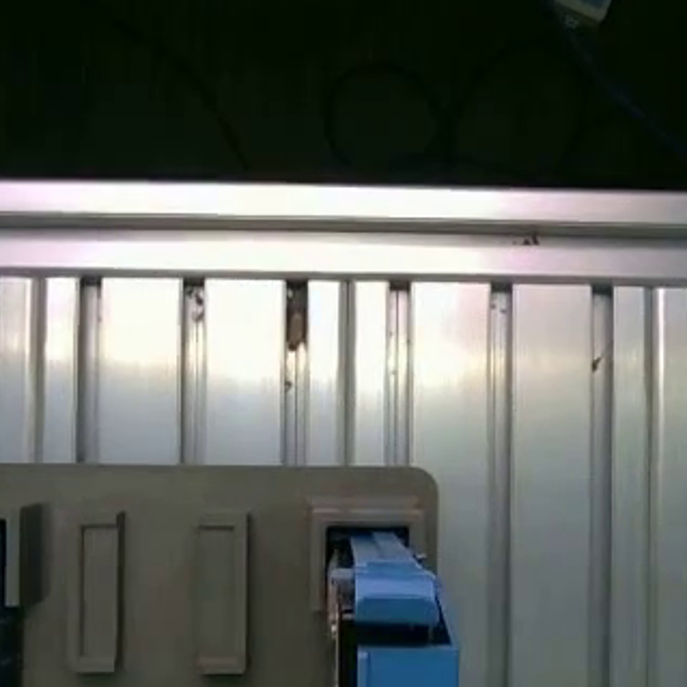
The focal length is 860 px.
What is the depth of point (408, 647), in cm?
17.2
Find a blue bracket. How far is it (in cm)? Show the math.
Pixel: (405, 634)
Edges: (356, 657), (458, 654)
Span in pixels = sqrt((458 - 356)^2 + (657 - 654)^2) = 102 px
Physical span ≈ 2.0 cm
Distance from the camera = focal length * physical span / span in pixels = 860 * 2.0 / 102 = 16.9 cm
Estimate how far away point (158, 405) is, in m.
0.331
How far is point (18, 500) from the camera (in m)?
0.319
